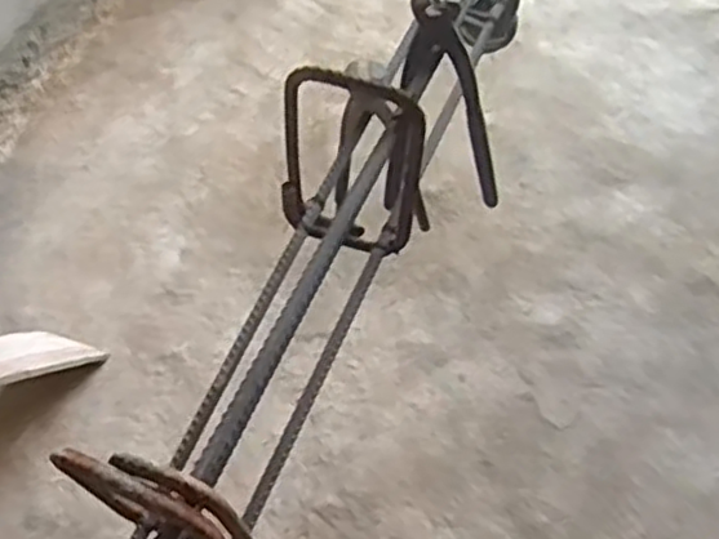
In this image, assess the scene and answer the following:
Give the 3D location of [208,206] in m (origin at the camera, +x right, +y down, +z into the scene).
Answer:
(-0.374, -0.155, 2.111)

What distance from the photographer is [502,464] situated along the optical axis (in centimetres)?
154.9

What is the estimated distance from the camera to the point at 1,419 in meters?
1.764

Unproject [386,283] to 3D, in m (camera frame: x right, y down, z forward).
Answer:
(0.058, 0.029, 1.795)

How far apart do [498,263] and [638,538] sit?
64.5cm

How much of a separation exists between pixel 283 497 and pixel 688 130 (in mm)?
1320

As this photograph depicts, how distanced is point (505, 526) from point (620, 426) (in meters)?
0.299

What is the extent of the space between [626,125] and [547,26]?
16.39 inches

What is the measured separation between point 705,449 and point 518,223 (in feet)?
2.020

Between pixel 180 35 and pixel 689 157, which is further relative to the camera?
pixel 180 35

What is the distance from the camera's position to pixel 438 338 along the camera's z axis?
5.645 feet

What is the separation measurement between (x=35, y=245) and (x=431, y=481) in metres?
1.108

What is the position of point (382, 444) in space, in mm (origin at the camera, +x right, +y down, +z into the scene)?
(44, 330, 1597)

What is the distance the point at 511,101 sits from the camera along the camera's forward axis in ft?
6.639

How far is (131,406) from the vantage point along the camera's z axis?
5.652 feet

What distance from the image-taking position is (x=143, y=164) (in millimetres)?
2143

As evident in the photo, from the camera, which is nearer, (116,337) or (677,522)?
(677,522)

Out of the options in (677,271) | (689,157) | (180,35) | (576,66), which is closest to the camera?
(677,271)

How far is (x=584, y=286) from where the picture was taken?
1.776 metres

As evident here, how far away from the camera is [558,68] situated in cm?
222.7

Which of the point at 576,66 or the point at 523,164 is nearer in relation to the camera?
the point at 523,164

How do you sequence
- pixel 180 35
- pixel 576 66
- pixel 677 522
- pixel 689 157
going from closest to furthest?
pixel 677 522 → pixel 689 157 → pixel 576 66 → pixel 180 35

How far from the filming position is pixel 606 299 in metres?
1.747
